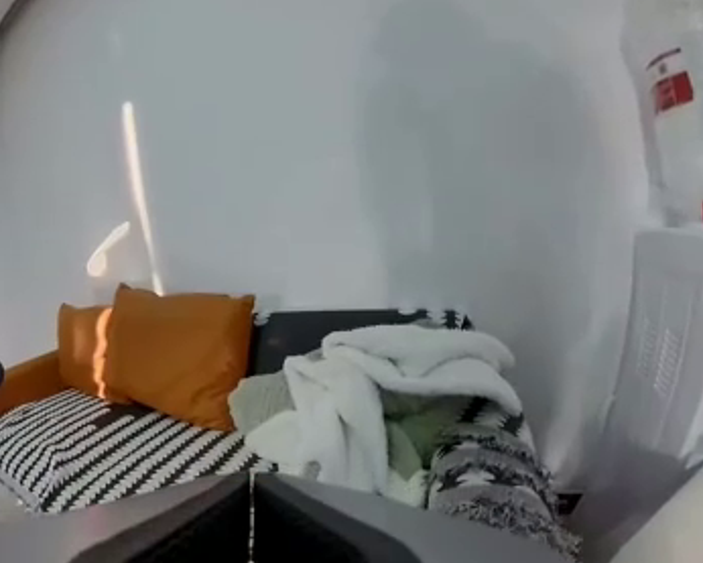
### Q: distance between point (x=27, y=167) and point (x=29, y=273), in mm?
625 mm.

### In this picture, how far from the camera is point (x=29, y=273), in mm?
1150 mm.

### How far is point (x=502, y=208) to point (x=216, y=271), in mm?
778 mm.

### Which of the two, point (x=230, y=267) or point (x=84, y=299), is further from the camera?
Point (x=84, y=299).

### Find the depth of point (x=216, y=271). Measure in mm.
877 mm.

